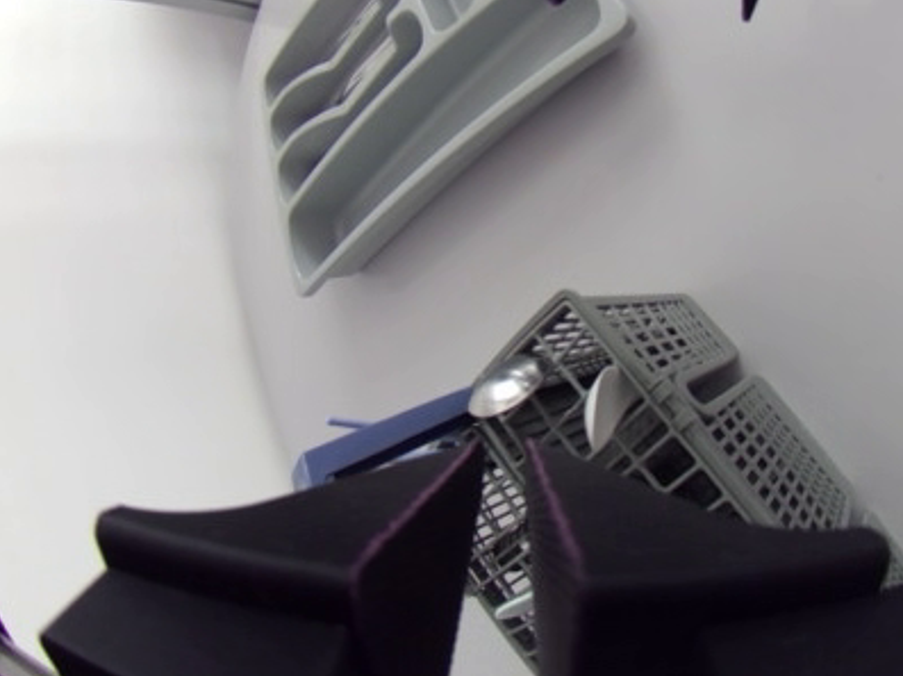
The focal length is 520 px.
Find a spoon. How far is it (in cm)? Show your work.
Pixel: (503, 390)
Endpoints: (471, 414), (537, 366)
Apparent span = sqrt((537 - 471)^2 + (414 - 366)^2) = 82 px
Actual span ≈ 2.9 cm
Distance from the camera = focal length * actual span / apparent span = 520 * 2.9 / 82 = 18.4 cm
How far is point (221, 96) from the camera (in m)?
0.825
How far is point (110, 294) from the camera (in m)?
0.539
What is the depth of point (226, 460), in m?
0.575
